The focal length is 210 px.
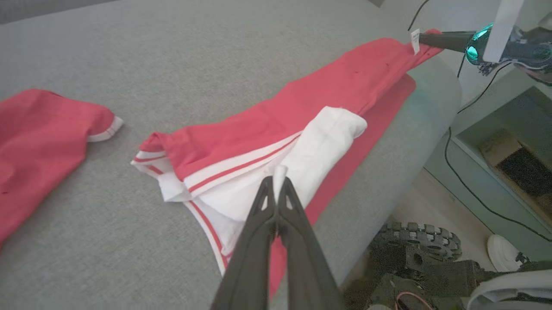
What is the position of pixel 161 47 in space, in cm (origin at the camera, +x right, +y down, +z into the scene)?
(-14.1, -14.5, 25.6)

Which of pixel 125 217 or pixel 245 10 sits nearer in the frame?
pixel 125 217

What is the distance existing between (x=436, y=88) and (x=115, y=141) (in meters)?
0.566

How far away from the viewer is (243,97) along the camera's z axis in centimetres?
25.1

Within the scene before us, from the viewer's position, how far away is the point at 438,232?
44.0 centimetres

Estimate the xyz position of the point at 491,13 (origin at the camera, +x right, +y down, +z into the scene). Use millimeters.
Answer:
(649, -458, 583)

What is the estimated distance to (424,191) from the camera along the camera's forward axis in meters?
0.735

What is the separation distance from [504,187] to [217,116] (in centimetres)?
83.7

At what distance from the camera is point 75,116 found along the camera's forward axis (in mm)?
167

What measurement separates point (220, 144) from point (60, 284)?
0.495 ft

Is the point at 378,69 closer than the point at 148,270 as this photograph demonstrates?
No

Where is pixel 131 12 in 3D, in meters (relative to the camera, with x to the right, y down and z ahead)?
(-0.202, -0.214, 0.283)

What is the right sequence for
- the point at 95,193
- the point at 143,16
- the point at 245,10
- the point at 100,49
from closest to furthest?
the point at 95,193
the point at 100,49
the point at 143,16
the point at 245,10

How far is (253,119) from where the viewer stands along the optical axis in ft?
0.693

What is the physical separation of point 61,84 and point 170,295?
0.747 ft

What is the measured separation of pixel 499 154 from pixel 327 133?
0.754 m

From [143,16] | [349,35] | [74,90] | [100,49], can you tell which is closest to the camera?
[74,90]

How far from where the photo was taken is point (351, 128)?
163mm

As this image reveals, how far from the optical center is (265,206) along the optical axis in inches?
3.32

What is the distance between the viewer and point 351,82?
10.85 inches

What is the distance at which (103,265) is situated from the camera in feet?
0.489

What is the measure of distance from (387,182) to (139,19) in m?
0.405

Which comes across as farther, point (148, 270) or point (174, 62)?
point (174, 62)
